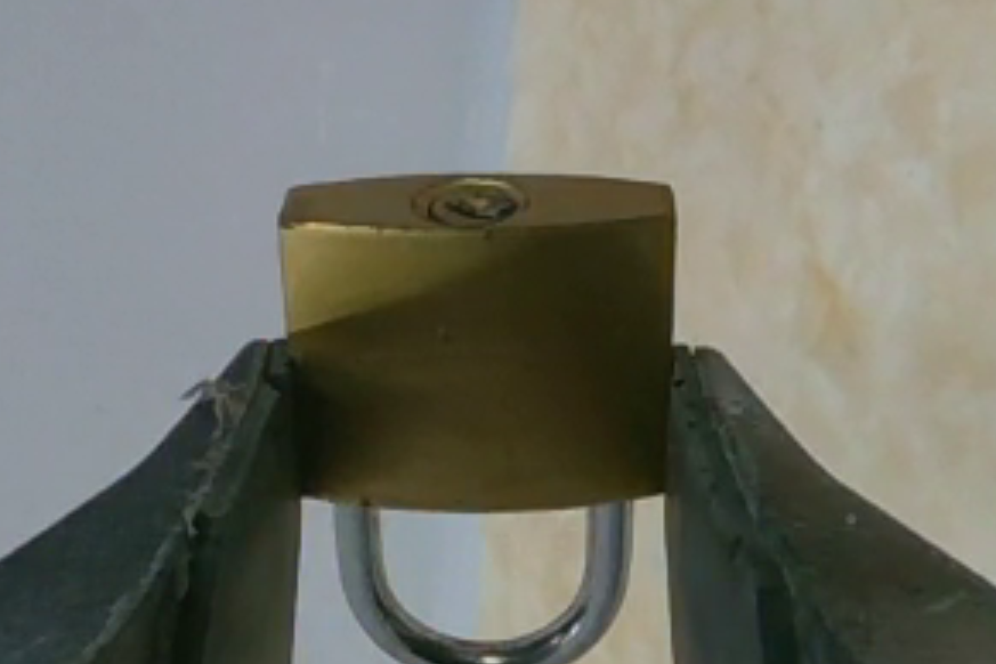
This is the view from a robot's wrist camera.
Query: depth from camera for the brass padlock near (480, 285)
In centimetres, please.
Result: Roughly 13.2 centimetres.
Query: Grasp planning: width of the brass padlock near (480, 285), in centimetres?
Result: I'd put it at 3.5 centimetres.
